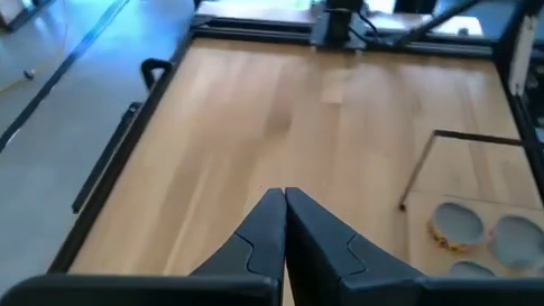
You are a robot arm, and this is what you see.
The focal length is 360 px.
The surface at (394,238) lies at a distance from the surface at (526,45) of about 539 millimetres.
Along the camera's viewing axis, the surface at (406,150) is 686 millimetres out.
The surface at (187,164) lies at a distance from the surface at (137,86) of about 1632 millimetres.
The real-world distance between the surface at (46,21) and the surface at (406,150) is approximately 2936 millimetres.
